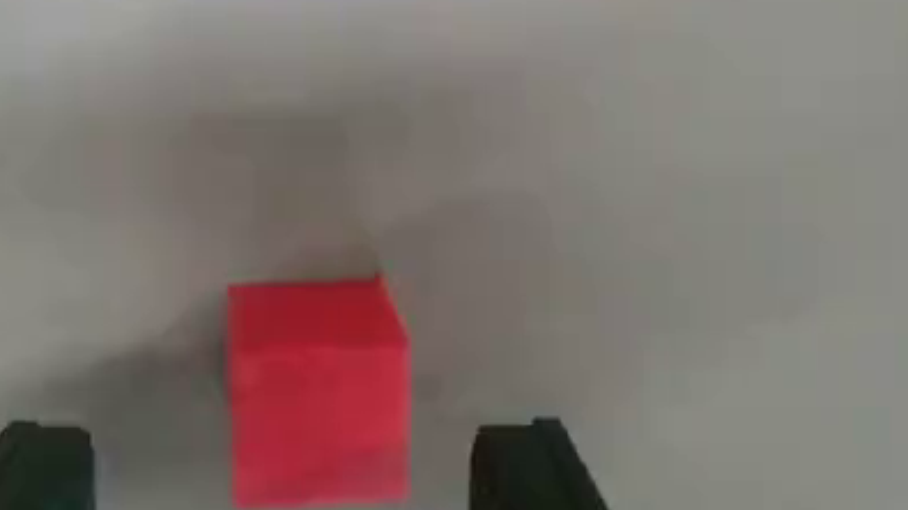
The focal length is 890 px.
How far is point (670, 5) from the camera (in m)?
0.196
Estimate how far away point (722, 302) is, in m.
0.214
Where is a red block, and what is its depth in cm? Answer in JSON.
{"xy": [318, 389], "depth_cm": 16.7}
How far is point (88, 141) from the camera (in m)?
0.188
